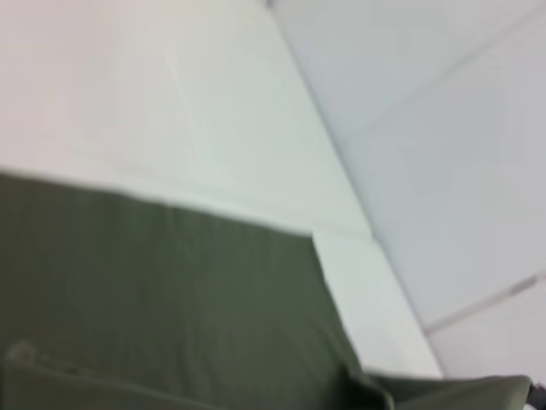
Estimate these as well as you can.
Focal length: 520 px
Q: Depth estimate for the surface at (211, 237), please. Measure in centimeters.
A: 53.1 centimeters
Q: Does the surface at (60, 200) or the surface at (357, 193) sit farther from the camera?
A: the surface at (357, 193)
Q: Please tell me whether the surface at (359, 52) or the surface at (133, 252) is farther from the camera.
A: the surface at (359, 52)
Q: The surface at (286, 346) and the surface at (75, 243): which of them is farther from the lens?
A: the surface at (286, 346)
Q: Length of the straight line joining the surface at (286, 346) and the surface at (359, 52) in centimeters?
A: 72.5 centimeters
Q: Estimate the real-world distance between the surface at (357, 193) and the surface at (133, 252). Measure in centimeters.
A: 67.5 centimeters
